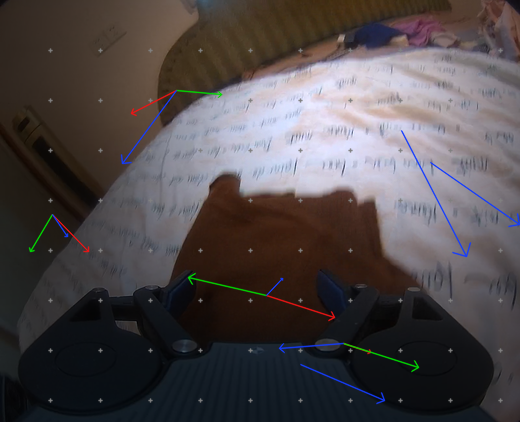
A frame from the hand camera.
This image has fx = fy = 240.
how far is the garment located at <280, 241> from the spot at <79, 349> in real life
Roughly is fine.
roughly 17 cm
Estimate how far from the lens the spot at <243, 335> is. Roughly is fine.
roughly 15 cm
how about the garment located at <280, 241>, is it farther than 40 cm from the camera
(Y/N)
N
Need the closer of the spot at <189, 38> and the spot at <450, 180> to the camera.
the spot at <450, 180>
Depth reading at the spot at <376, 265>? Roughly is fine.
roughly 16 cm
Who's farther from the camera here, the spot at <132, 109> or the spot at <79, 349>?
the spot at <132, 109>
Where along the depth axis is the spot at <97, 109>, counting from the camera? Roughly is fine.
roughly 86 cm
